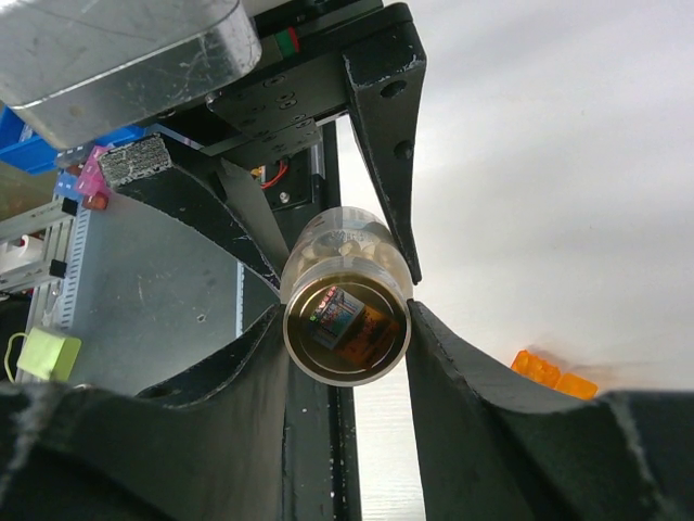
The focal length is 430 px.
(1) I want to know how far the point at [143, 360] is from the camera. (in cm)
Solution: 59.8cm
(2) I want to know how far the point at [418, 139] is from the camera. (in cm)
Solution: 52.9cm
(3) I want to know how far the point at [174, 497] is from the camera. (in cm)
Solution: 5.9cm
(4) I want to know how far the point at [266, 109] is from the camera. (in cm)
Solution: 13.4cm
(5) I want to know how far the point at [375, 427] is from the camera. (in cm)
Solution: 44.1cm
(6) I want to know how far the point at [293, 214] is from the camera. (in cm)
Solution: 56.3cm
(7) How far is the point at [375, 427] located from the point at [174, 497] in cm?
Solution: 40.9cm
